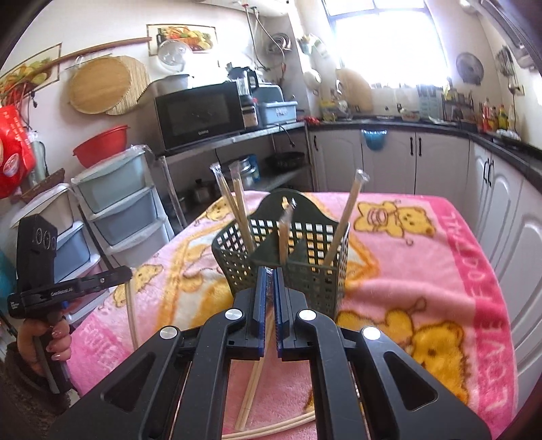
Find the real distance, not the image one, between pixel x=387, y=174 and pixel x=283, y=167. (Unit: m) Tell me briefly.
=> About 0.77m.
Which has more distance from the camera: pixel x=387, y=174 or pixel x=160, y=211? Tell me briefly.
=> Pixel x=387, y=174, it's more distant.
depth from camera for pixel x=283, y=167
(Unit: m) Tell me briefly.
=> 1.49m or so.
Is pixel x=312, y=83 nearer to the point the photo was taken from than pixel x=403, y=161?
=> no
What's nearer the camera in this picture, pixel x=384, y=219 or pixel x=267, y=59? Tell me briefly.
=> Pixel x=384, y=219 is nearer the lens.
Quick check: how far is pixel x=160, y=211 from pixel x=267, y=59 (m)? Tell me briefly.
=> About 1.68m, straight-line.
